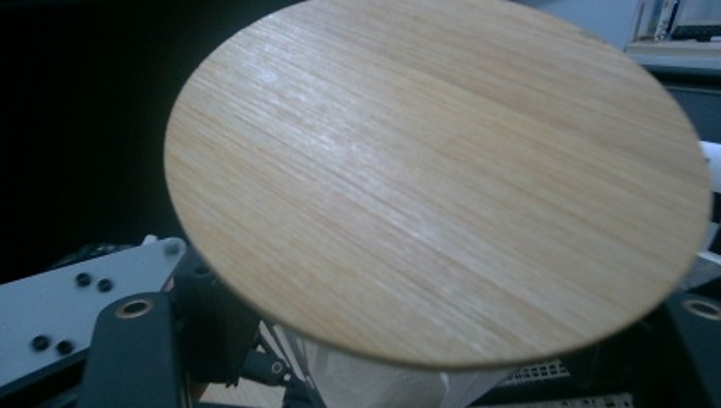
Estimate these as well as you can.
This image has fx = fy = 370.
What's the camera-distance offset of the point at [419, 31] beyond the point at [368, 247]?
Roughly 0.028 m farther from the camera.
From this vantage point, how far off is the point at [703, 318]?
About 0.066 m from the camera.
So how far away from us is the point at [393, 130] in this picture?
Roughly 0.068 m.
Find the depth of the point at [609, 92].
About 0.072 m from the camera.
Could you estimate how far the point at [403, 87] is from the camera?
0.074 m, roughly.
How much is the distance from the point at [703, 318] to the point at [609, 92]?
It's about 0.045 m.
